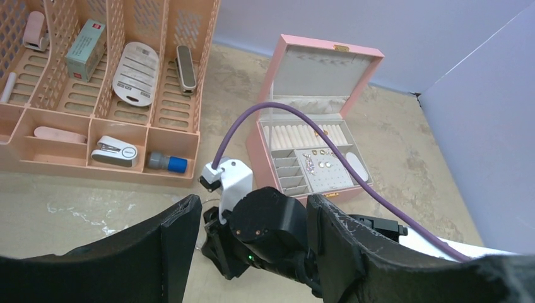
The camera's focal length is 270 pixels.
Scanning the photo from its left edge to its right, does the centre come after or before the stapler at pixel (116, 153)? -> after
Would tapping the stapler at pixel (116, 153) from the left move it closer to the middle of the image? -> yes
